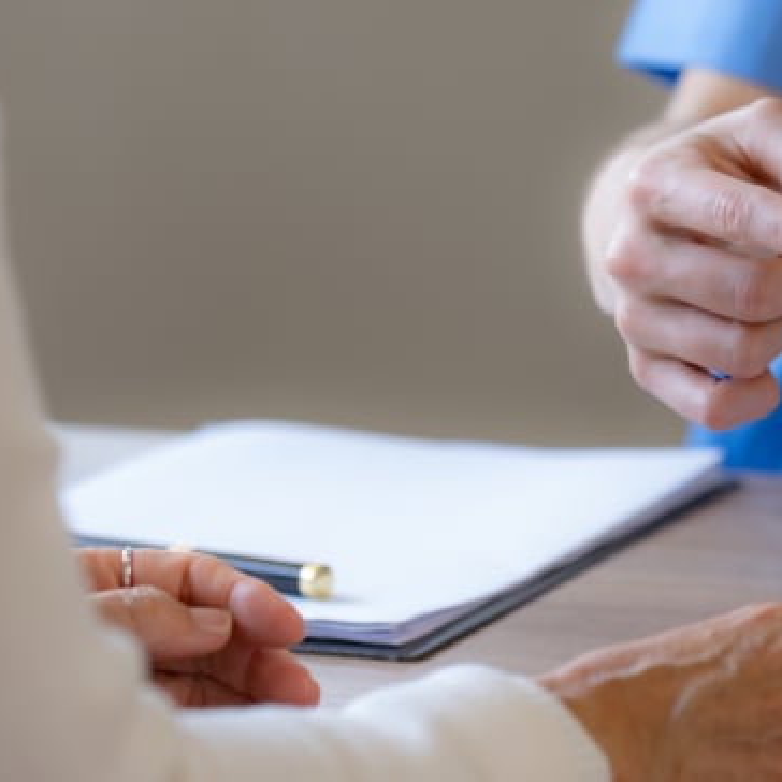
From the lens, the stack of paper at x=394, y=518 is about 142 centimeters away.
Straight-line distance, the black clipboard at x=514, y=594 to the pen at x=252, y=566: 10 centimeters.
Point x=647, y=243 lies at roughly 131 centimeters from the camera.
